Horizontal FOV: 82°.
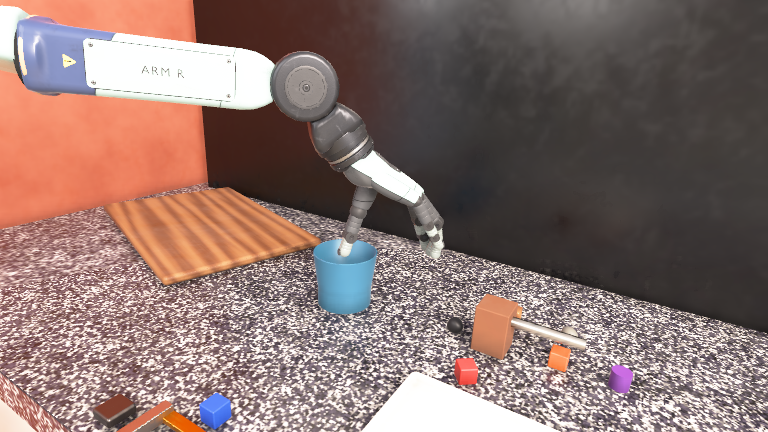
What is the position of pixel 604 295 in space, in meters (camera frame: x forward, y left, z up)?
(0.855, -0.426, -0.154)

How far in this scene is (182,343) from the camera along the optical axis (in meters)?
0.650

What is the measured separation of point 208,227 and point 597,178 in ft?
2.768

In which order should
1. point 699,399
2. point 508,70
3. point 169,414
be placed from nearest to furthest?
point 169,414, point 699,399, point 508,70

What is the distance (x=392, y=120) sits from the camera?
1021 millimetres

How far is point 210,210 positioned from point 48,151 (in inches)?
15.56

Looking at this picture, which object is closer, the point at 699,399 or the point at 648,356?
the point at 699,399

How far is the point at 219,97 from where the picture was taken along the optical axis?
451 millimetres

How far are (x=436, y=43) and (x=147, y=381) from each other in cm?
78.9

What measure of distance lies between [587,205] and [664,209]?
12.5 centimetres

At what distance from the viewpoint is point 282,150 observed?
1.222 meters

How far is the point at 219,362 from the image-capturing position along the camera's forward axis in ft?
2.012

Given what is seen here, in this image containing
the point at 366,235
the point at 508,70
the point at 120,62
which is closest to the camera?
the point at 120,62

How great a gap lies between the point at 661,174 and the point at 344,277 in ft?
1.900

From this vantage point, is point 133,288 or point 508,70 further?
point 508,70

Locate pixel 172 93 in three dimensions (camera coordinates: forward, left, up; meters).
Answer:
(0.440, 0.210, 0.122)

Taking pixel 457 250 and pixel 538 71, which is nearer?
pixel 538 71

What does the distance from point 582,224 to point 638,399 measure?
1.191 ft

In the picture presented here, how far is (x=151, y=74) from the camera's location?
430 mm

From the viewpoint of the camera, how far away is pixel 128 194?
4.137ft

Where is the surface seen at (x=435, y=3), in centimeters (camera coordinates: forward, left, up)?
(90.1, -10.5, 43.3)

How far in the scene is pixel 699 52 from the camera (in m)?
0.705

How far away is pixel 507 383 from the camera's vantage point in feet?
1.972
